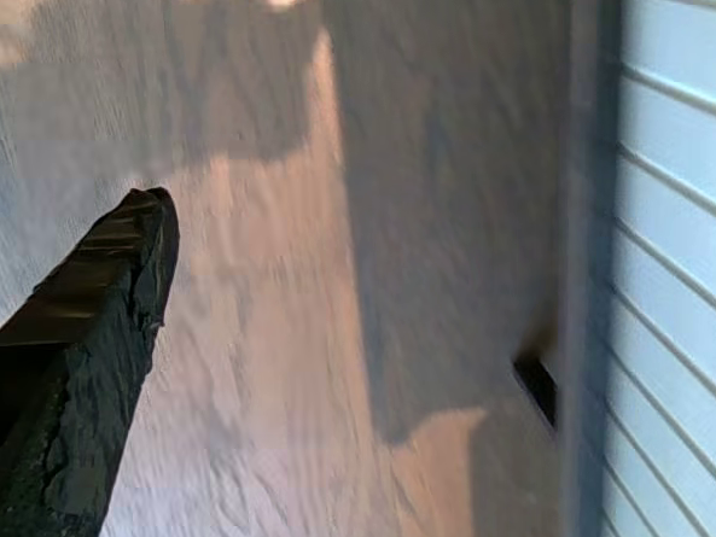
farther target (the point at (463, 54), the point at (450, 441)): The point at (450, 441).
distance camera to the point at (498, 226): 508 millimeters.
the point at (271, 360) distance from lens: 523 millimeters.
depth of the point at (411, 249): 506 millimeters.
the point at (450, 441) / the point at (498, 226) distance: 171 millimeters.
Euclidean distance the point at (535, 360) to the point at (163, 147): 293 millimeters.
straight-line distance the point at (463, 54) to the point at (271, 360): 232 millimeters.
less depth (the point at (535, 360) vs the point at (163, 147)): The point at (163, 147).
